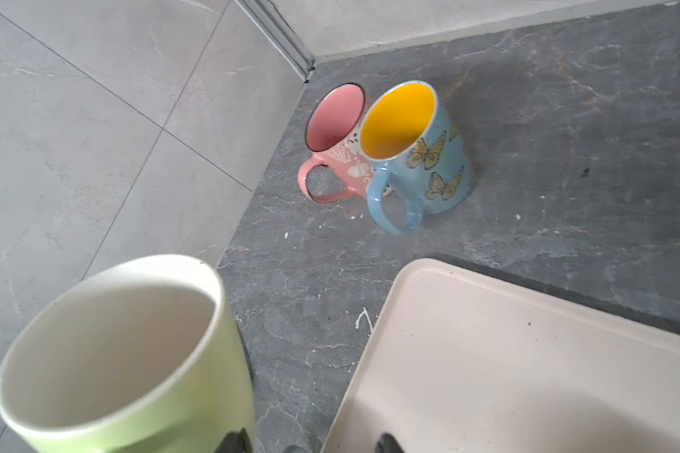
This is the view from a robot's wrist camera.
- Do your fingertips sit left of the blue handle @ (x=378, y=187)?
= yes
- Quick one: left or right to line the gripper up with the pink ghost mug?
= right
- i'm wondering: would 20 cm forward take the fingertips past the pink ghost mug?
= no
- Say the robot moves its gripper 20 cm forward in the direction it's pointing. Would the fingertips end up past where they'd be level with the blue handle?
= no
